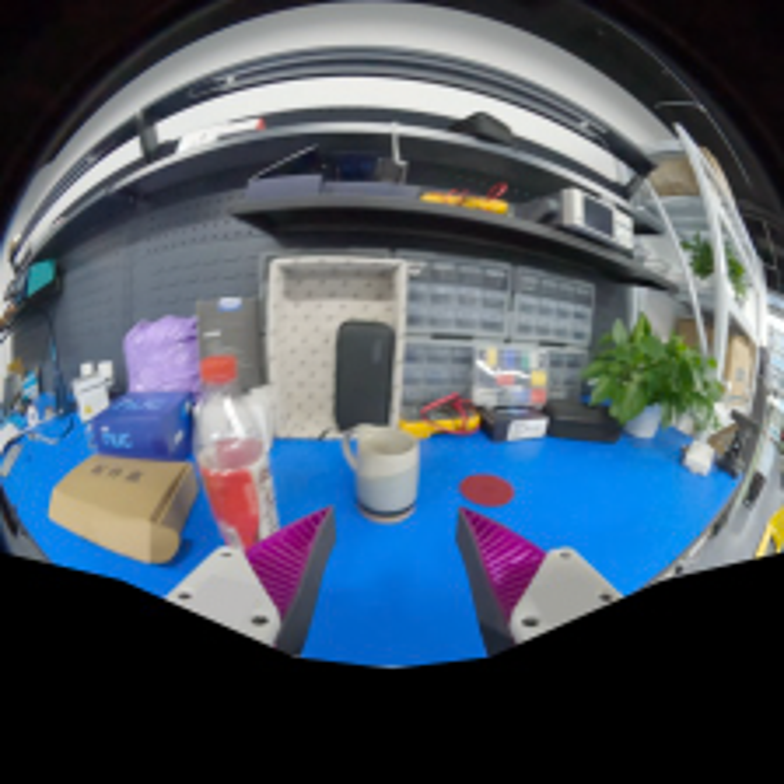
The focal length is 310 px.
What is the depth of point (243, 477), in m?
0.22
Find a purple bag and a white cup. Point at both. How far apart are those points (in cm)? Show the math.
Purple bag: at (162, 351), depth ≈ 50.9 cm
White cup: at (386, 470), depth ≈ 35.4 cm
Offset in the image plane ≈ 51.6 cm
Depth offset = 50.9 − 35.4 = 15.5 cm
Straight-line distance = √(offset in the image plane² + depth offset²) = √(51.6² + 15.5²) = 53.9 cm
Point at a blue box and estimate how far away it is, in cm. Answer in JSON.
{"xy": [145, 425], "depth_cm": 37.7}
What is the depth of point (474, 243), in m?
0.75
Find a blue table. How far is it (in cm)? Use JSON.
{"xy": [526, 526], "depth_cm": 36.3}
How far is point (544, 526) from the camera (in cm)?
35.9
